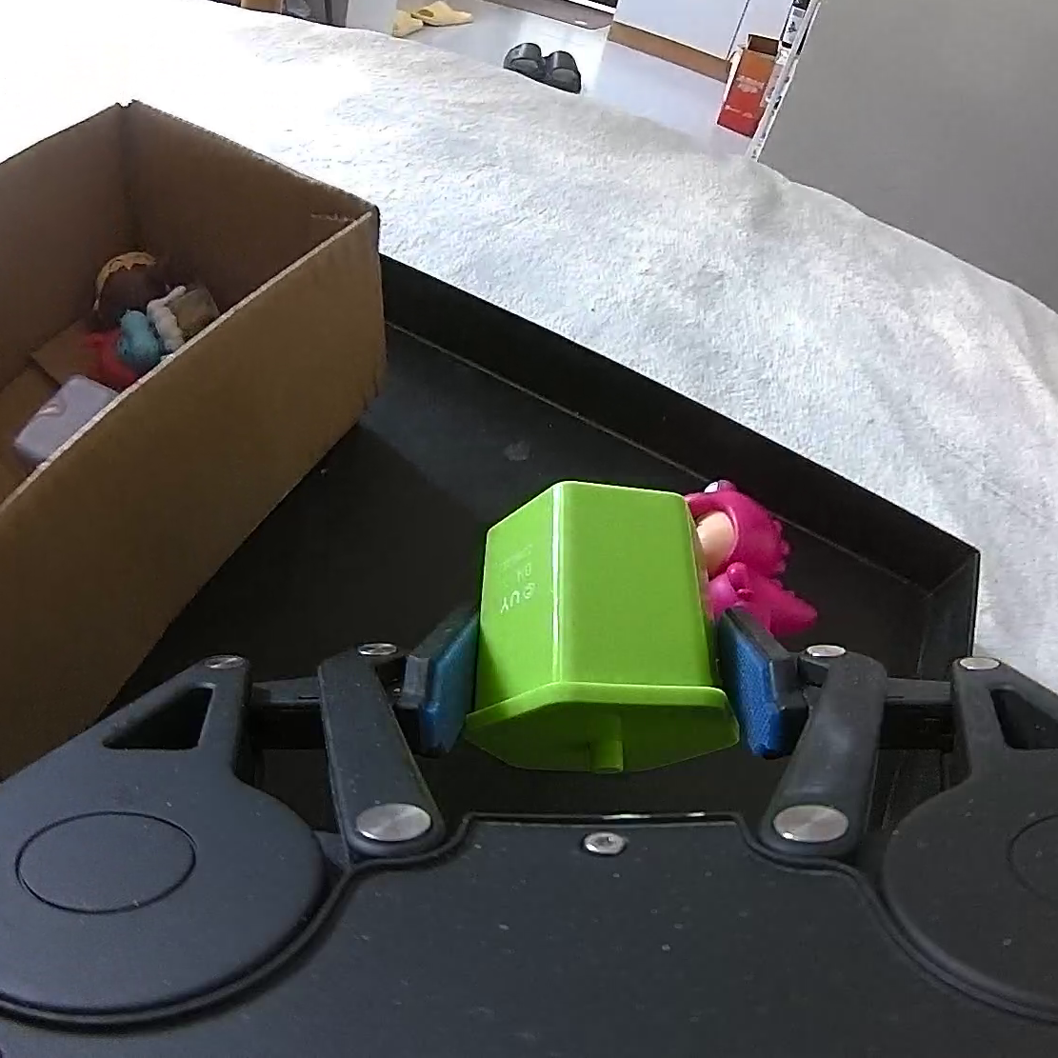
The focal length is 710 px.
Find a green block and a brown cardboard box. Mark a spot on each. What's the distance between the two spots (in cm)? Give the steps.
Green block: pixel (597, 673), depth ≈ 10.6 cm
Brown cardboard box: pixel (21, 647), depth ≈ 11.9 cm
Gap in the image plane ≈ 13.7 cm
Depth gap = 11.9 − 10.6 = 1.3 cm
Total distance = √(gap in the image plane² + depth gap²) = √(13.7² + 1.3²) = 13.8 cm
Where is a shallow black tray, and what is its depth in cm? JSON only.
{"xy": [487, 410], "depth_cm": 29.8}
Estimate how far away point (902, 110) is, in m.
1.305
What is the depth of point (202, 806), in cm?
5.2
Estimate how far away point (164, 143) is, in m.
0.225
